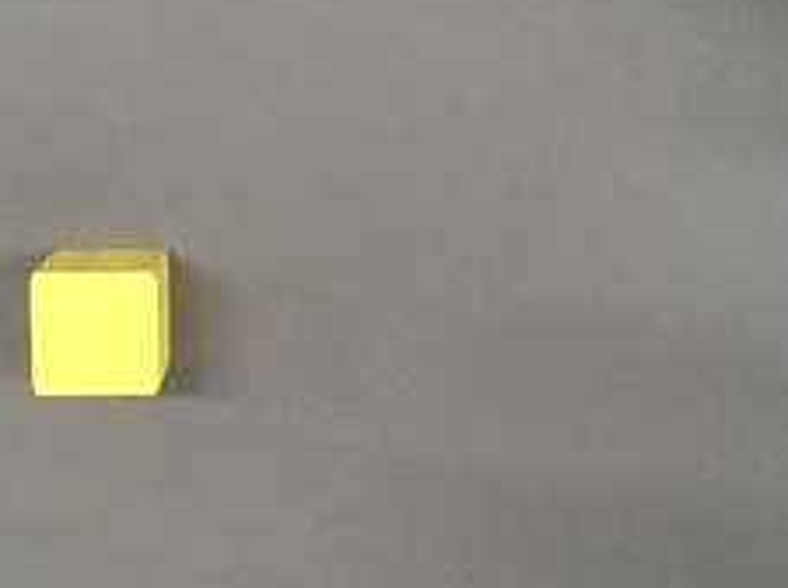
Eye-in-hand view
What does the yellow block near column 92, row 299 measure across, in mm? 53
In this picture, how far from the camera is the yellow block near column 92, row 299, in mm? 523
